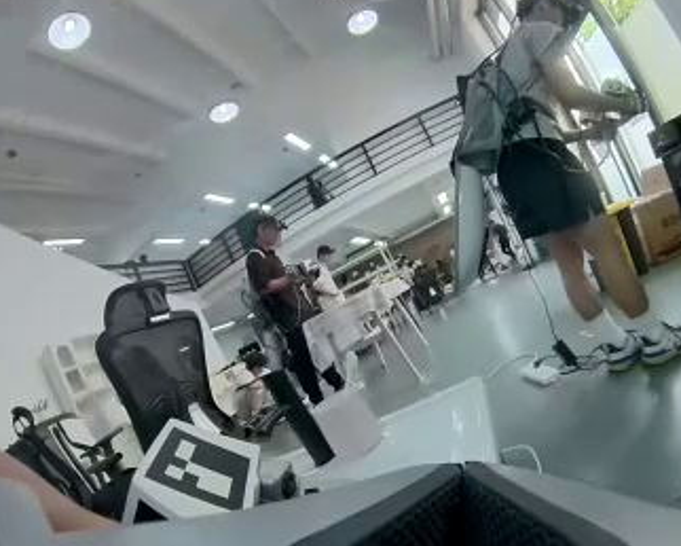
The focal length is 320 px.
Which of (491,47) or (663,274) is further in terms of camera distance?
(491,47)

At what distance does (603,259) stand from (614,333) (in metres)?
0.38

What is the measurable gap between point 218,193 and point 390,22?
5.03 metres

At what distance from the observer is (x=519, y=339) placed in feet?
6.19

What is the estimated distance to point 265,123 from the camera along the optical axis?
22.495 ft

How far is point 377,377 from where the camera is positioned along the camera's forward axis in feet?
9.85

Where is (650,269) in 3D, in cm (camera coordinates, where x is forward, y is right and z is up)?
(152.7, 211.6, 8.3)

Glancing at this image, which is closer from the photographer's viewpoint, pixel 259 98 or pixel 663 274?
pixel 663 274

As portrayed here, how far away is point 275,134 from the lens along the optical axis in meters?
6.95

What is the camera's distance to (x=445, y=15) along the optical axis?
4.83m

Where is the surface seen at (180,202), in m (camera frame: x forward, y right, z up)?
(7.555, -3.710, 1.621)

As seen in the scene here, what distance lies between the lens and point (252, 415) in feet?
12.79

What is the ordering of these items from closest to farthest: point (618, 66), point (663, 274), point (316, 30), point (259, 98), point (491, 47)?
point (663, 274)
point (618, 66)
point (491, 47)
point (316, 30)
point (259, 98)

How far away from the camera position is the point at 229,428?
1368 millimetres

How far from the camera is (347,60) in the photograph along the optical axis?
6.23m

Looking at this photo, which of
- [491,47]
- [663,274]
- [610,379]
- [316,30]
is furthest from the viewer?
[316,30]

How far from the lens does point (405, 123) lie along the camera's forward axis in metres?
6.30

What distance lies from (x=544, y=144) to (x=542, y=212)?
0.22 metres

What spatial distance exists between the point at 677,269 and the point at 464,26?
5.80 m

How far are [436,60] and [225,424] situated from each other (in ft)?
23.72

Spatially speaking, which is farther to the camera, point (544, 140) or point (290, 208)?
point (290, 208)

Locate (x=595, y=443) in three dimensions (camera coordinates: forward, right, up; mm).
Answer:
(669, 741, -528)

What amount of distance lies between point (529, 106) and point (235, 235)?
7496 millimetres
